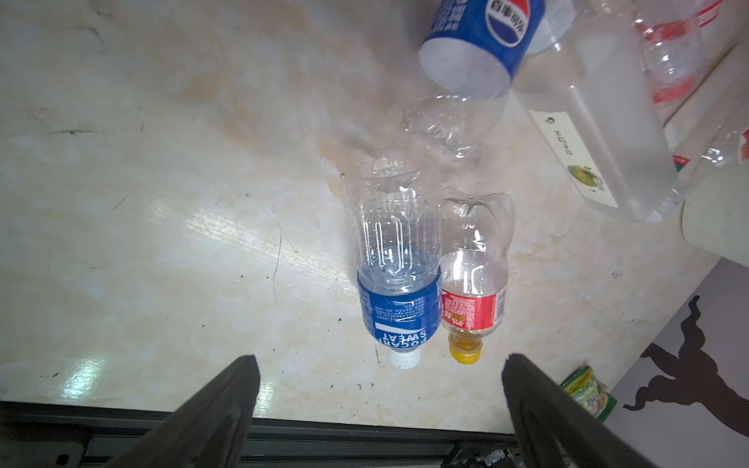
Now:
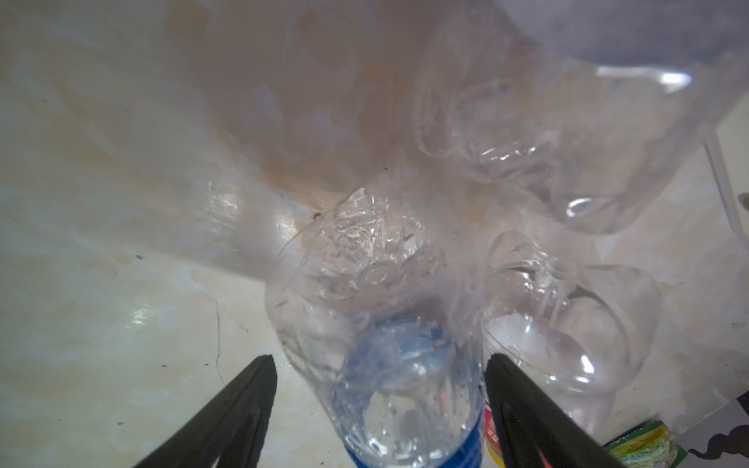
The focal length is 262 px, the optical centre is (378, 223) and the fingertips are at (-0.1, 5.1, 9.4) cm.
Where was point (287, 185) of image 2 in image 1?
[330, 155]
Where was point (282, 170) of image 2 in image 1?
[327, 147]
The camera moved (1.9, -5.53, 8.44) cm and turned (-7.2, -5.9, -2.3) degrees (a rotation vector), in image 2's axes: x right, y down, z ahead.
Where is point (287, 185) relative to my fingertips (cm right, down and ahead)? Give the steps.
Same point in image 1: (330, 155)
Lens distortion: small
Without the rotation = (330, 155) rotated by (7.2, 5.9, 2.3) degrees = (360, 118)
Disparity in x = 360 - 287 = 73 px
Pixels from centre = 360 - 378 = -18 px
Depth = (focal length * move right - pixels from centre * move ahead) / disparity = (262 * 1.9 - (-18) * 8.44) / 73 = (497.8 - (-151.92)) / 73 = 649.72 / 73 = 8.9 cm
Right of the camera = (x - centre x) * depth / focal length = (287 - 378) * 8.9 / 262 = -3.1 cm
Down from the camera = (y - centre y) * depth / focal length = (185 - 223) * 8.9 / 262 = -1.3 cm
From the fingertips = (right, down, depth) - fingertips = (-3.1, -1.3, 8.9) - (-0.1, 5.1, 9.4) = (-3.0, -6.4, -0.5) cm
Between the fingers? no
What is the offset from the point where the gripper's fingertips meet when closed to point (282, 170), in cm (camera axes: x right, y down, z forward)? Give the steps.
Same point in image 1: (327, 147)
Lens distortion: small
Without the rotation = (327, 147) rotated by (7.2, 5.9, 2.3) degrees = (357, 110)
Disparity in x = 357 - 282 = 75 px
Pixels from centre = 357 - 378 = -21 px
Depth = (focal length * move right - pixels from centre * move ahead) / disparity = (262 * 1.9 - (-21) * 8.44) / 75 = (497.8 - (-177.24)) / 75 = 675.04 / 75 = 9.0 cm
Right of the camera = (x - centre x) * depth / focal length = (282 - 378) * 9.0 / 262 = -3.3 cm
Down from the camera = (y - centre y) * depth / focal length = (170 - 223) * 9.0 / 262 = -1.8 cm
From the fingertips = (right, down, depth) - fingertips = (-3.3, -1.8, 9.0) - (-0.1, 5.1, 9.4) = (-3.2, -6.9, -0.4) cm
Between the fingers? no
